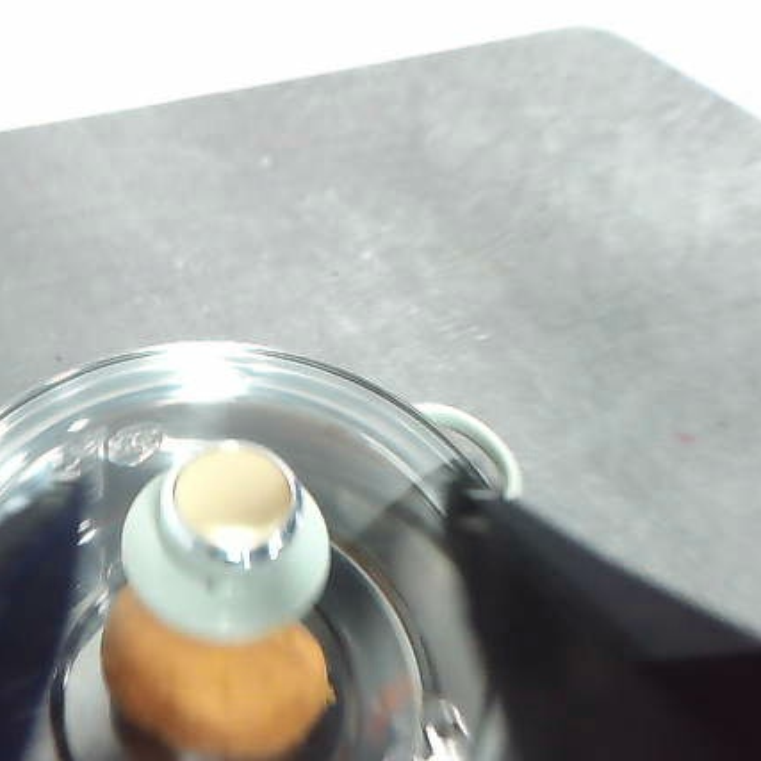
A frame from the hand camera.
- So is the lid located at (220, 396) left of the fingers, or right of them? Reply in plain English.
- The lid located at (220, 396) lies to the gripper's left.
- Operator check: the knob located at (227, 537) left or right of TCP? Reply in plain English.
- For alignment with the knob located at (227, 537), the direction of travel is left.
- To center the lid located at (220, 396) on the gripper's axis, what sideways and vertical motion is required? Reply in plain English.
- To line the gripper up with the lid located at (220, 396) in its own frame, it should move 2.1 cm left and 8.5 cm down.
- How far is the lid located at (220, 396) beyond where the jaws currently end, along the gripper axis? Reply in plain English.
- Counting only the direction the gripper points, the lid located at (220, 396) is ahead of the jaw tips by 22.2 cm.
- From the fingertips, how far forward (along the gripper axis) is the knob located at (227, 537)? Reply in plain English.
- Measured along the approach axis, the fingertips are short of the knob located at (227, 537) by 9.7 cm.
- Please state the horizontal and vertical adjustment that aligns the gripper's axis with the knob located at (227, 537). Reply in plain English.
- The in-plane displacement from the gripper axis to the knob located at (227, 537) amounts to 1.2 cm left and 7.4 cm down.
